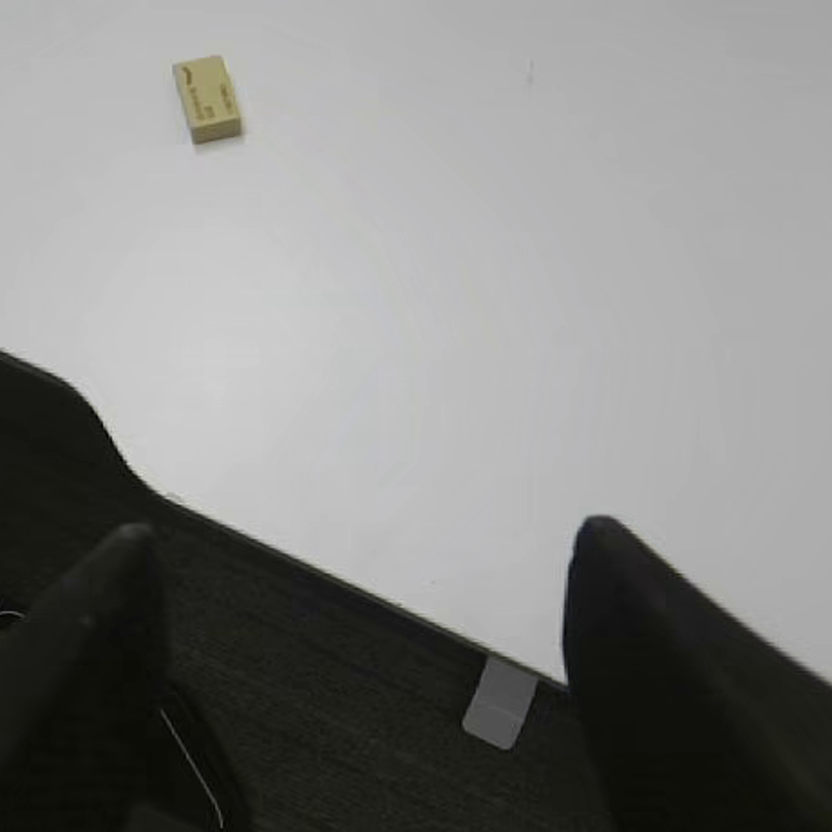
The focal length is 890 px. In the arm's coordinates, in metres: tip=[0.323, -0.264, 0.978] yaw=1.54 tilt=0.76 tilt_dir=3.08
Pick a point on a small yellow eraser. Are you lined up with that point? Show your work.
Small yellow eraser: at (208, 96)
Going straight down, the gripper lands at: (332, 697)
Error right in the picture: about -0.056 m
Error up in the picture: about 0.218 m
Picture right, in the arm's axes = (cos(yaw), sin(yaw)) = (cos(1.54), sin(1.54)) = (0.031, 1.000)
Picture up, in the arm's axes = (-sin(yaw), cos(yaw)) = (-1.000, 0.031)
Move = error right * picture right + error up * picture up = -0.056 * (0.031, 1.000) + 0.218 * (-1.000, 0.031) = (-0.220, -0.049) m
Target = tip + move = (0.323, -0.264) + (-0.220, -0.049) = (0.103, -0.313) m
Distance to move = sqrt((-0.220)^2 + (-0.049)^2) = 0.225 m
Lined up (within 0.02 m)? 0.225 >= 0.02, so no
